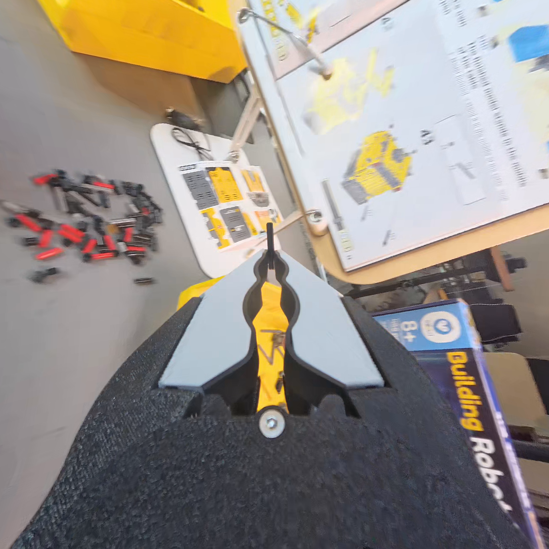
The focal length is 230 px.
Q: From where this photo was taken, how far away is the surface at [224, 123]?
A: 16.0in
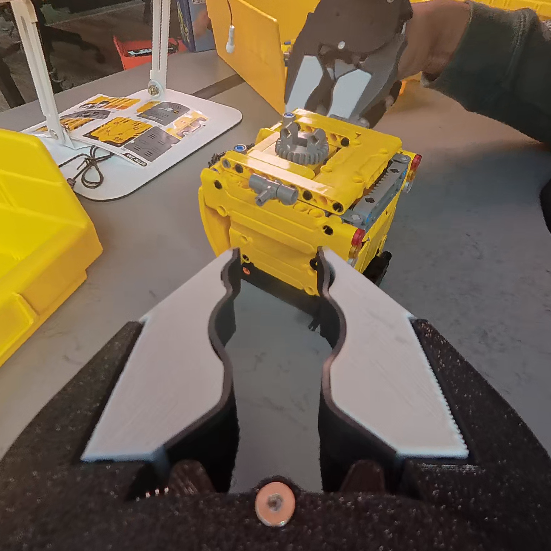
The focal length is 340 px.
Q: From where this photo was taken, how far away is the surface at [194, 423]?
A: 2.6in
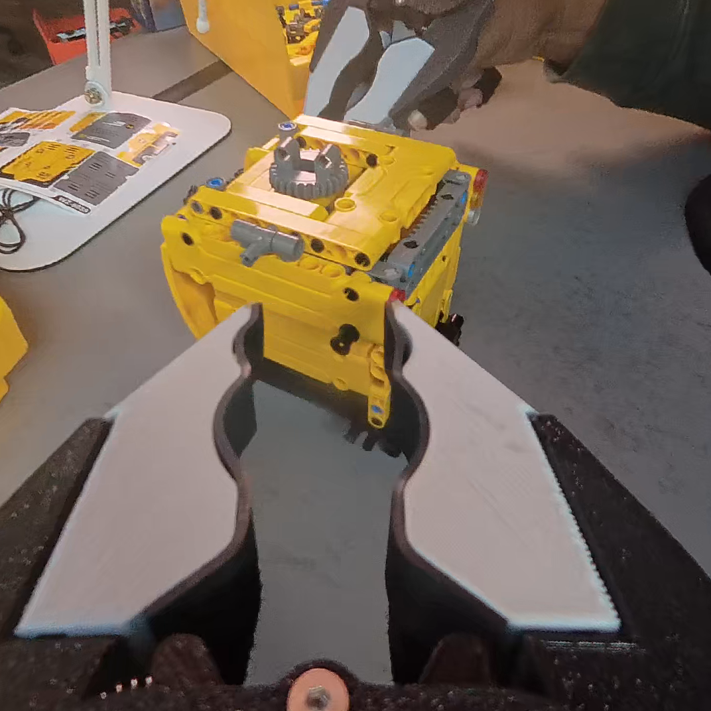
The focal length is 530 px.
Q: From where this photo was taken, how far away is the surface at [430, 360]?
A: 4.4in
